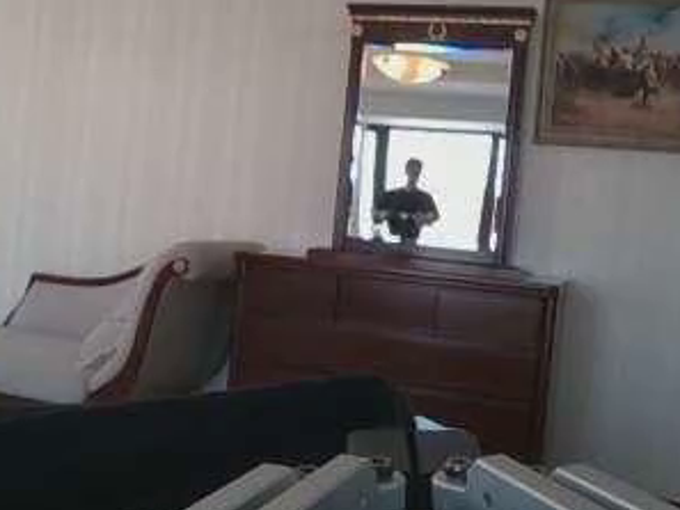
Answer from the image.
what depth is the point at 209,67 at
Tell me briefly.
It's 12.5 feet away.
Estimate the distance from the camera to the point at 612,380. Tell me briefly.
Depth: 11.0 feet.
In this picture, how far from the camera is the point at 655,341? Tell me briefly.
Looks like 10.8 feet.
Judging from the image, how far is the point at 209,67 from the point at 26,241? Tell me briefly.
I'd say 3.9 feet.
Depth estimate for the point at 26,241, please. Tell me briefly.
About 13.5 feet from the camera.
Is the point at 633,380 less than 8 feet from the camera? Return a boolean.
false
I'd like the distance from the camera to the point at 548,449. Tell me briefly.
About 11.1 feet from the camera.
